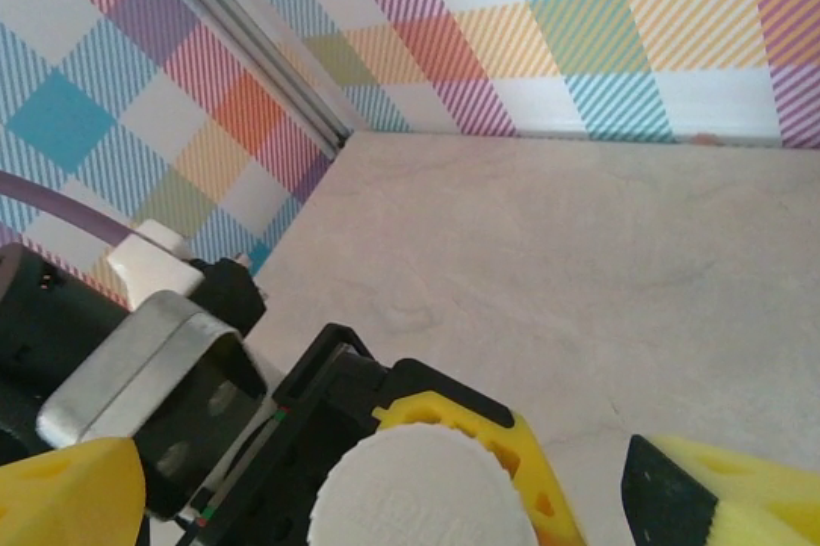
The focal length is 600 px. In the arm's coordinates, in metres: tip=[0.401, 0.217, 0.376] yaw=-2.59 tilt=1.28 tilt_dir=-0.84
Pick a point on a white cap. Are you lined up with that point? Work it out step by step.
White cap: at (419, 521)
Going straight down, the gripper lands at: (450, 513)
Error right in the picture ~ -0.006 m
Error up in the picture ~ -0.001 m
Picture right, in the arm's axes = (cos(yaw), sin(yaw)) = (cos(-2.59), sin(-2.59)) = (-0.852, -0.524)
Picture up, in the arm's axes = (-sin(yaw), cos(yaw)) = (0.524, -0.852)
Move = error right * picture right + error up * picture up = -0.006 * (-0.852, -0.524) + (-0.001) * (0.524, -0.852) = (0.005, 0.004) m
Goal = tip + move = (0.401, 0.217) + (0.005, 0.004) = (0.406, 0.221) m
Length of the move = sqrt(0.005**2 + 0.004**2) = 0.006 m
Lined up (within 0.02 m)? 0.006 < 0.02, so yes
